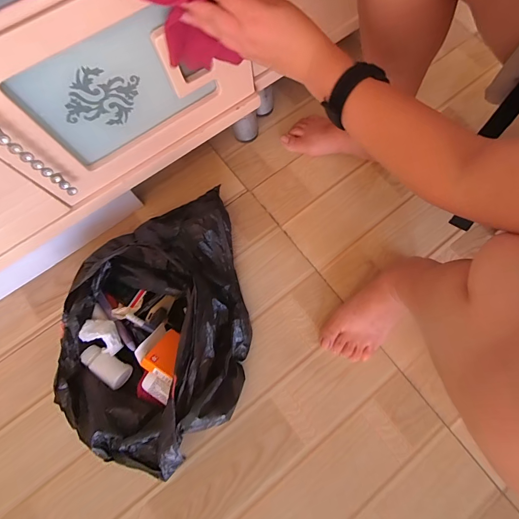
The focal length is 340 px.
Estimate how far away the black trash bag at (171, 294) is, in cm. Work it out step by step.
Endpoints: (201, 195), (165, 480)
Real size ~ 41.3 cm
Size in the image = sqrt((201 - 165)**2 + (480 - 195)**2) = 287 px
Distance from the camera = focal length * real size / size in the image = 340 * 41.3 / 287 = 48.9 cm
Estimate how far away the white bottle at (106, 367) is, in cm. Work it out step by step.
Endpoints: (84, 349), (126, 382)
Real size ~ 7.7 cm
Size in the image = sqrt((126 - 84)**2 + (382 - 349)**2) = 53 px
Distance from the camera = focal length * real size / size in the image = 340 * 7.7 / 53 = 49.4 cm
